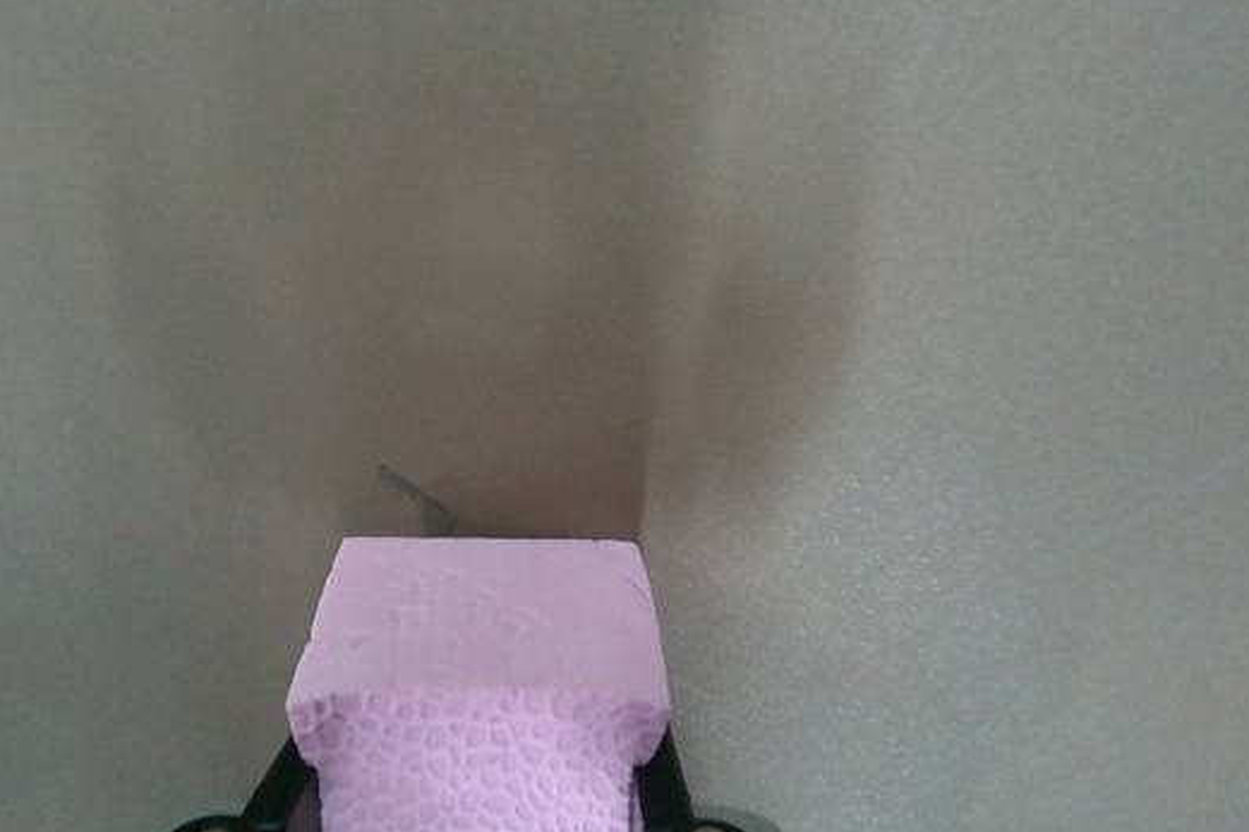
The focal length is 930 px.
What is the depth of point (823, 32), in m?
0.158
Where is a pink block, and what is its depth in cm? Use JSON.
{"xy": [478, 696], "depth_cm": 13.4}
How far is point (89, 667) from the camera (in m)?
0.224
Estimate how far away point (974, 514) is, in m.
0.176
